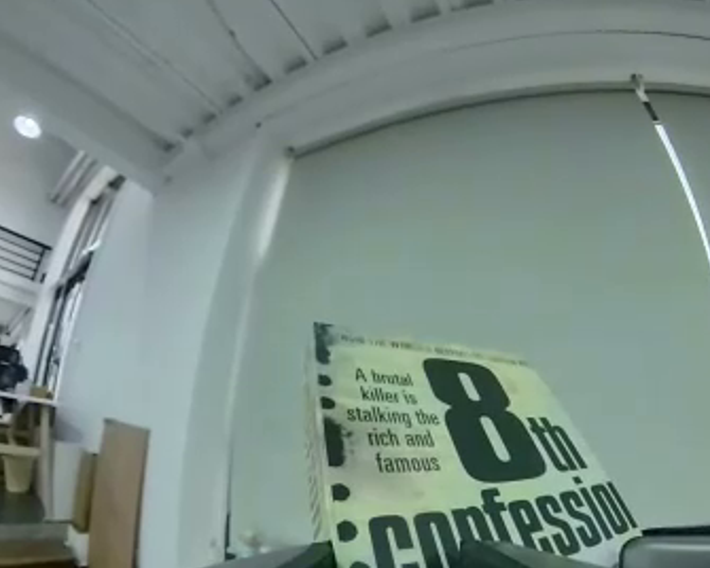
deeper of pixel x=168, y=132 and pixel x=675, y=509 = pixel x=168, y=132
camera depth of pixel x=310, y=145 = 1.88 m
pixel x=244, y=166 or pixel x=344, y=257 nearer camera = pixel x=344, y=257
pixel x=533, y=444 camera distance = 0.13 m
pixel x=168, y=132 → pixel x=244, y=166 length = 1.02 m
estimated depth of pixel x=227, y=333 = 1.40 m
